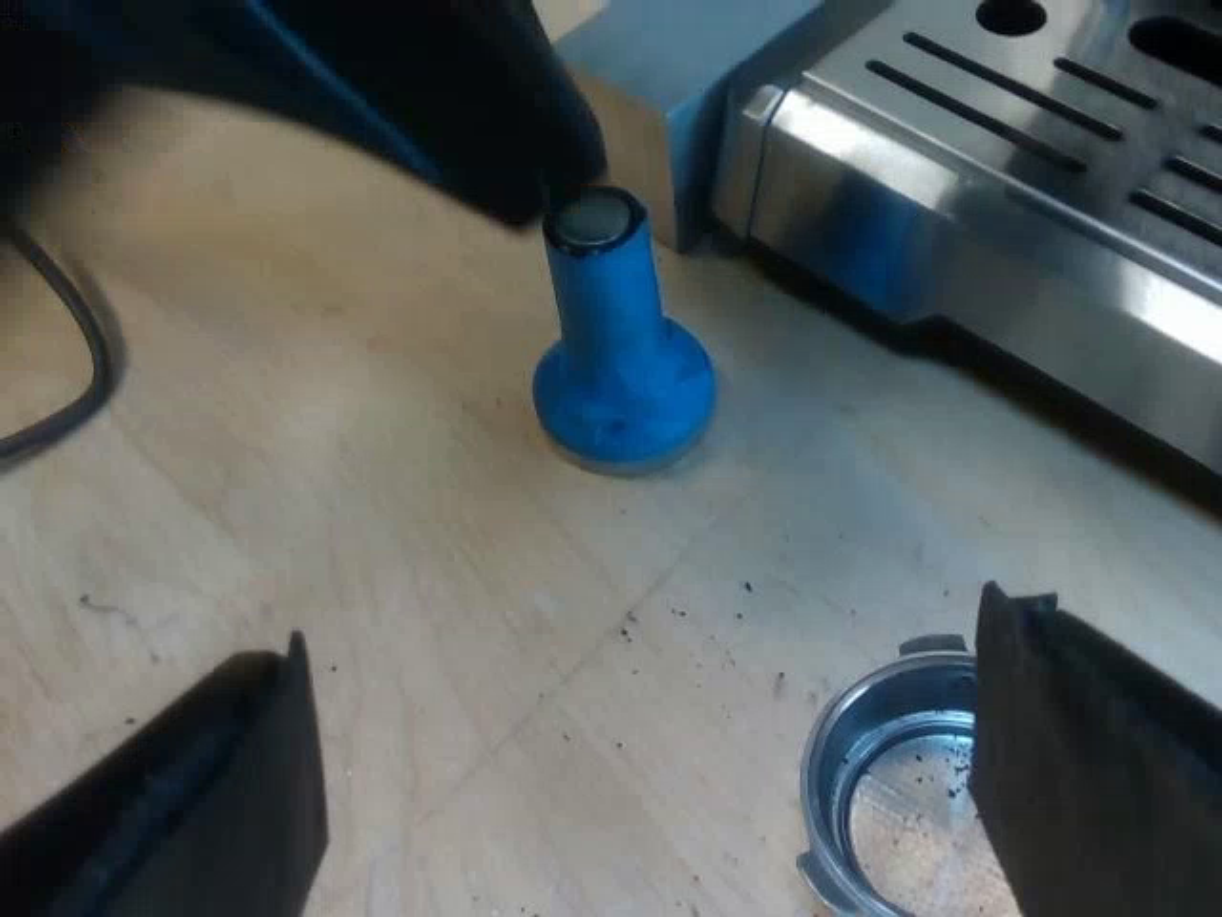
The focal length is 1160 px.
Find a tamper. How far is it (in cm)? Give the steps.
Pixel: (623, 344)
Edges: (624, 190), (624, 470)
Apparent size = 470 − 190 = 280 px
True size ≈ 7.5 cm
Depth = focal length × true size / apparent size = 1160 × 7.5 / 280 = 31.1 cm
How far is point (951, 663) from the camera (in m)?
0.23
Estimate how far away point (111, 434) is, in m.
0.34
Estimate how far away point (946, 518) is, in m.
0.30
